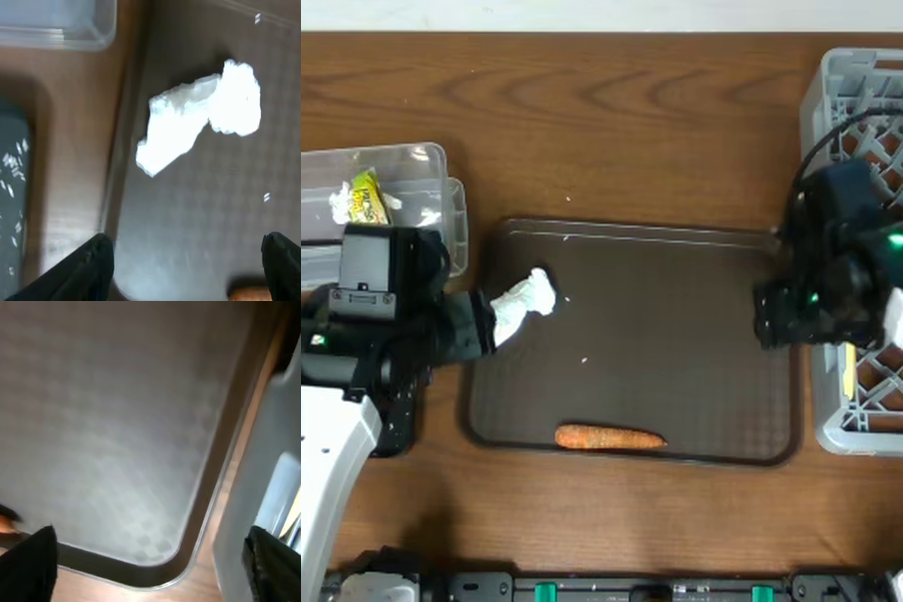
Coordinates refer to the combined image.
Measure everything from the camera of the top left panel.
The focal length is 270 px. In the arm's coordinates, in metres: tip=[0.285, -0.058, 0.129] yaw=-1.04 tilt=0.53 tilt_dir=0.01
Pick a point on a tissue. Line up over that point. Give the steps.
Tissue: at (201, 116)
Going straight down, the gripper lands at: (138, 190)
Error right in the image ≈ 0.042 m
Error up in the image ≈ 0.059 m
Image right, in the arm's axes = (cos(yaw), sin(yaw)) = (cos(-1.04), sin(-1.04)) = (0.506, -0.862)
Image up, in the arm's axes = (-sin(yaw), cos(yaw)) = (0.862, 0.506)
Move = error right × image right + error up × image up = 0.042 × (0.506, -0.862) + 0.059 × (0.862, 0.506) = (0.072, -0.006) m
Target = tip + move = (0.285, -0.058) + (0.072, -0.006) = (0.357, -0.064) m
Distance to move = √(0.072² + (-0.006)²) = 0.072 m
Already lined up (within 0.02 m)? 0.072 ≥ 0.02, so no
